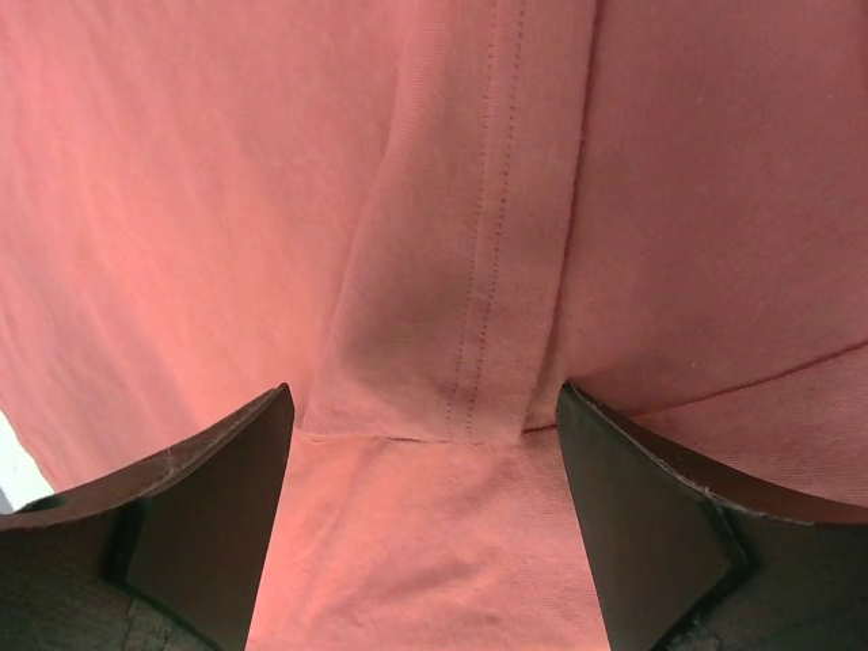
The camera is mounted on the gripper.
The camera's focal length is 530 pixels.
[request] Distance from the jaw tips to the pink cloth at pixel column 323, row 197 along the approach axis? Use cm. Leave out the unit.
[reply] 6.6
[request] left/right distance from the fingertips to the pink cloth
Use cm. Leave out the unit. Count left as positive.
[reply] 3.4
